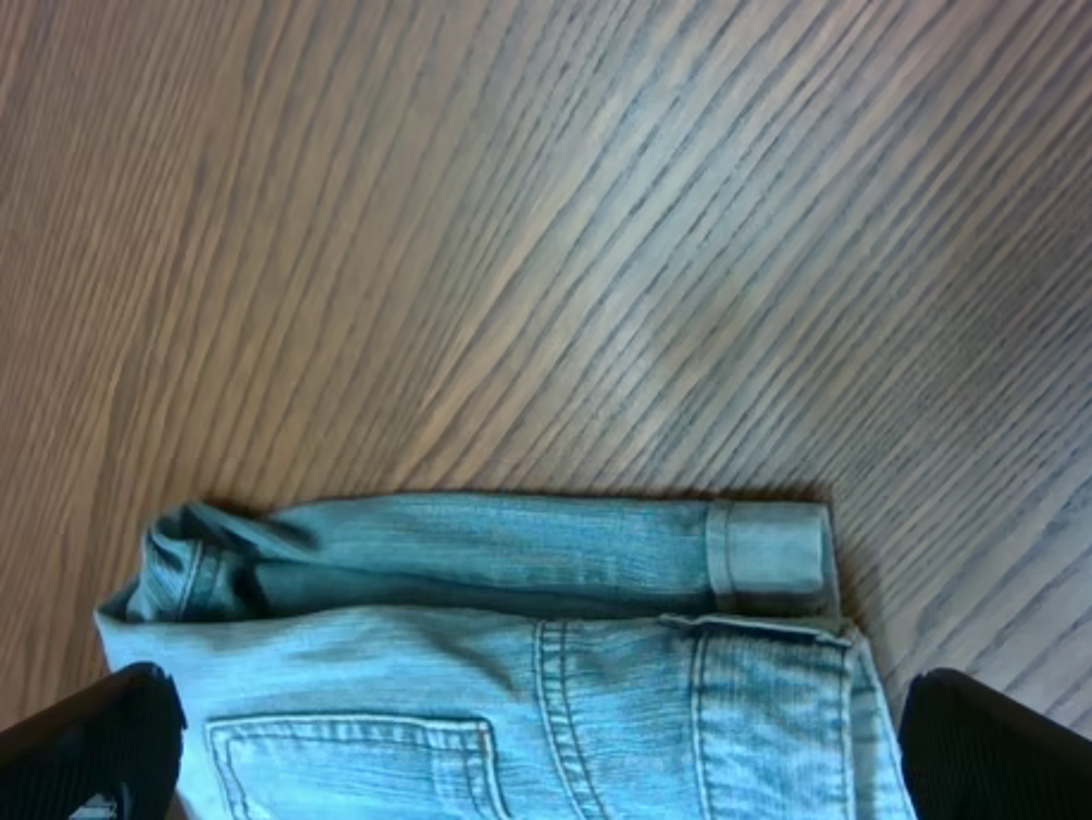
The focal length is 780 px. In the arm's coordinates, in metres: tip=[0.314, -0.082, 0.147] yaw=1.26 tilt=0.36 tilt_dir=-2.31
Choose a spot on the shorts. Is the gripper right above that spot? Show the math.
Shorts: pixel (497, 668)
Going straight down, the gripper lands at: (707, 406)
Gap right in the image ~ -0.057 m
Gap up in the image ~ -0.084 m
Image right, in the arm's axes = (cos(yaw), sin(yaw)) = (cos(1.26), sin(1.26)) = (0.306, 0.952)
Image up, in the arm's axes = (-sin(yaw), cos(yaw)) = (-0.952, 0.306)
Move = gap right * image right + gap up * image up = -0.057 * (0.306, 0.952) + (-0.084) * (-0.952, 0.306) = (0.063, -0.080) m
Goal = tip + move = (0.314, -0.082) + (0.063, -0.080) = (0.377, -0.162) m
Distance to move = sqrt(0.063**2 + (-0.080)**2) = 0.102 m
Lined up (within 0.02 m)? 0.102 >= 0.02, so no
